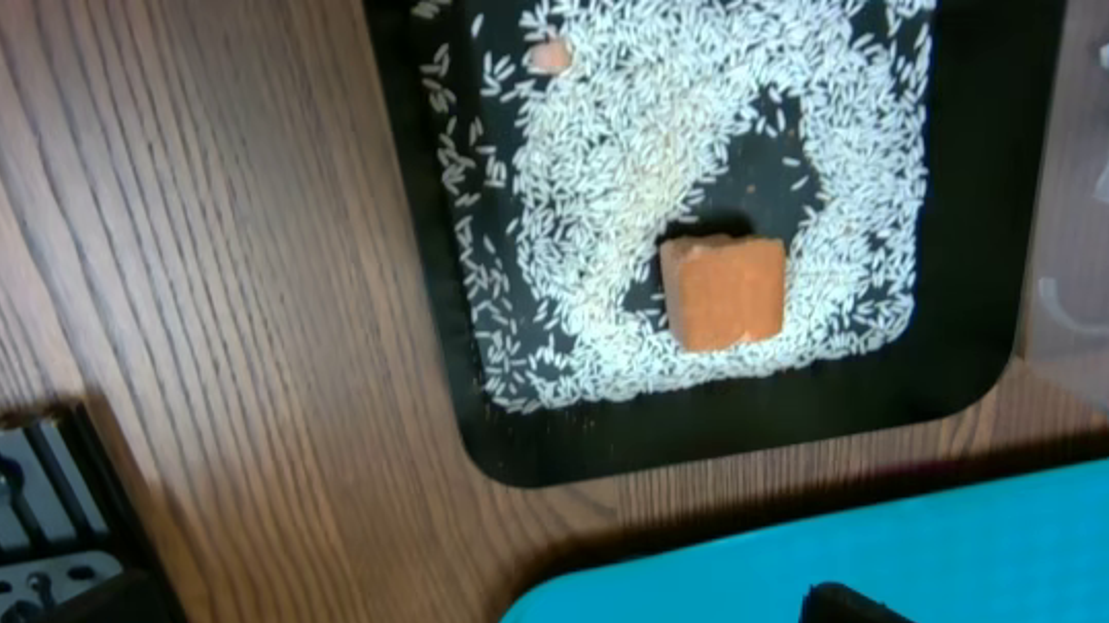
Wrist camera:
To tow the small orange food cube at (721, 270) toward the nearer side edge of the picture, do you pull it left? Answer in JSON. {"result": "no"}
Where would the small orange food cube at (721, 270) land, bottom or top, once the image is given a quarter-turn counterclockwise? Answer in JSON. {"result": "top"}
